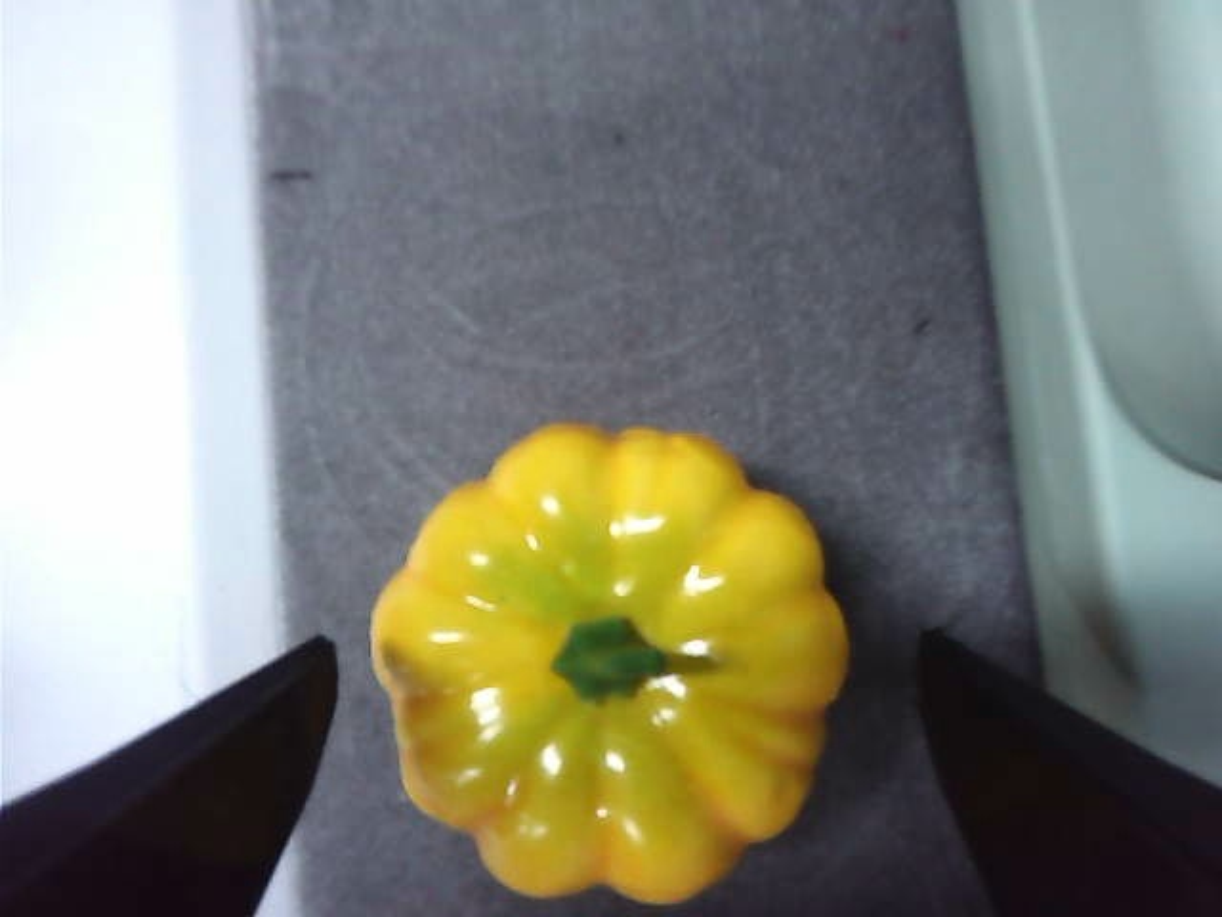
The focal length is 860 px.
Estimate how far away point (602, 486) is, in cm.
13.9
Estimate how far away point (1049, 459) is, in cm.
14.3
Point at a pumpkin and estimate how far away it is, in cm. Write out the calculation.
Position in the image: (611, 660)
Edge pixels: (373, 650), (844, 674)
Size in the image = sqrt((844 - 373)^2 + (674 - 650)^2) = 472 px
Real size ≈ 7.6 cm
Distance = focal length * real size / size in the image = 860 * 7.6 / 472 = 13.8 cm
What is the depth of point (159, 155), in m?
0.195
